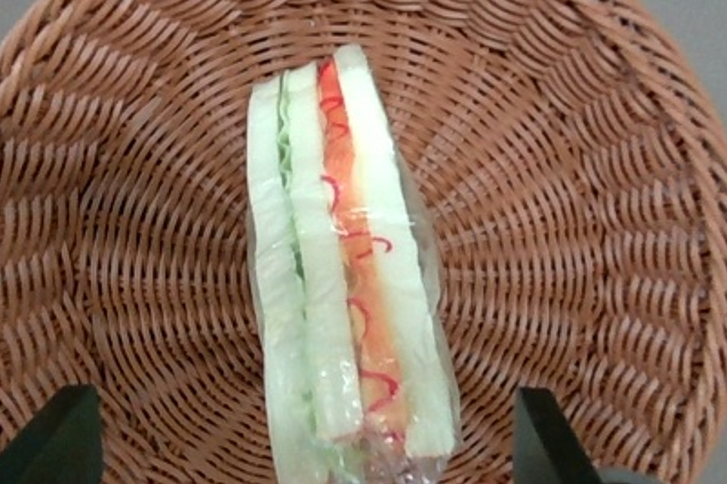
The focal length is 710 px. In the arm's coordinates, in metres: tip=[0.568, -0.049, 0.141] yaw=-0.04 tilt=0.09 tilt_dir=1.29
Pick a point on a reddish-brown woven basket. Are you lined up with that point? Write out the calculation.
Reddish-brown woven basket: pixel (560, 131)
Spot straight below the gripper: (317, 359)
Error right in the image ≈ 0.096 m
Error up in the image ≈ 0.058 m
Image right, in the arm's axes = (cos(yaw), sin(yaw)) = (cos(-0.04), sin(-0.04)) = (0.999, -0.040)
Image up, in the arm's axes = (-sin(yaw), cos(yaw)) = (0.040, 0.999)
Move = error right × image right + error up × image up = 0.096 × (0.999, -0.040) + 0.058 × (0.040, 0.999) = (0.098, 0.054) m
Target = tip + move = (0.568, -0.049) + (0.098, 0.054) = (0.666, 0.005) m
Length of the move = √(0.098² + 0.054²) = 0.112 m
Lined up (within 0.02 m)? 0.112 ≥ 0.02, so no
